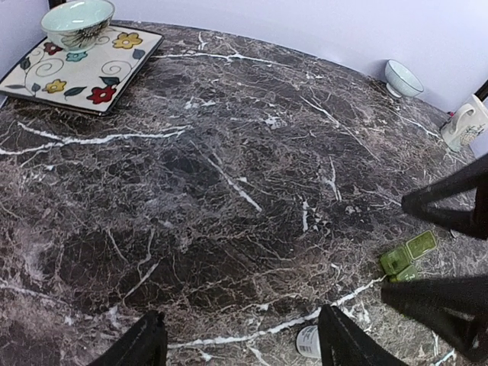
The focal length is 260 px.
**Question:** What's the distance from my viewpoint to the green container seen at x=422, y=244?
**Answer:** 27.2 cm

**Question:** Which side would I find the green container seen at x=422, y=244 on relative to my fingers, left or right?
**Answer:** right

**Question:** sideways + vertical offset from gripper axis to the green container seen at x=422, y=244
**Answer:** 23.4 cm to the right, then 9.4 cm down

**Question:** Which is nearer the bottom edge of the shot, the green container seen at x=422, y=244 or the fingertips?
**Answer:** the fingertips

